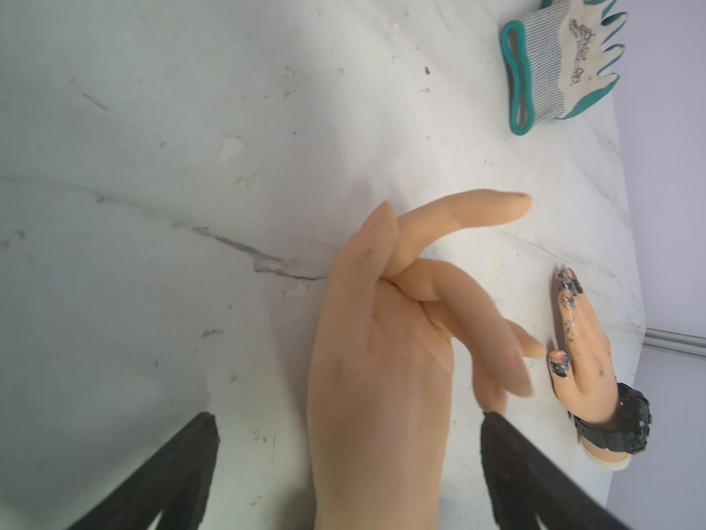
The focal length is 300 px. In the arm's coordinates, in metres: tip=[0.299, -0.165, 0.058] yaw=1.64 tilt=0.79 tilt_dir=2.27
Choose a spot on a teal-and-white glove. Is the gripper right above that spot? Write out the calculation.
Teal-and-white glove: pixel (557, 58)
Spot straight below the gripper: (353, 429)
Offset right in the image ≈ 0.215 m
Offset up in the image ≈ 0.193 m
Image right, in the arm's axes = (cos(yaw), sin(yaw)) = (cos(1.64), sin(1.64)) = (-0.069, 0.998)
Image up, in the arm's axes = (-sin(yaw), cos(yaw)) = (-0.998, -0.069)
Move = offset right × image right + offset up × image up = 0.215 × (-0.069, 0.998) + 0.193 × (-0.998, -0.069) = (-0.207, 0.201) m
Goal = tip + move = (0.299, -0.165) + (-0.207, 0.201) = (0.092, 0.036) m
Length of the move = √((-0.207)² + 0.201²) = 0.289 m
Lined up (within 0.02 m)? 0.289 ≥ 0.02, so no
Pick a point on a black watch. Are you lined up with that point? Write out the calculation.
Black watch: pixel (625, 437)
Spot straight below the gripper: (353, 429)
Offset right in the image ≈ 0.347 m
Offset up in the image ≈ -0.127 m
Image right, in the arm's axes = (cos(yaw), sin(yaw)) = (cos(1.64), sin(1.64)) = (-0.069, 0.998)
Image up, in the arm's axes = (-sin(yaw), cos(yaw)) = (-0.998, -0.069)
Move = offset right × image right + offset up × image up = 0.347 × (-0.069, 0.998) + (-0.127) × (-0.998, -0.069) = (0.103, 0.355) m
Goal = tip + move = (0.299, -0.165) + (0.103, 0.355) = (0.402, 0.190) m
Length of the move = √(0.103² + 0.355²) = 0.370 m
Lined up (within 0.02 m)? 0.370 ≥ 0.02, so no
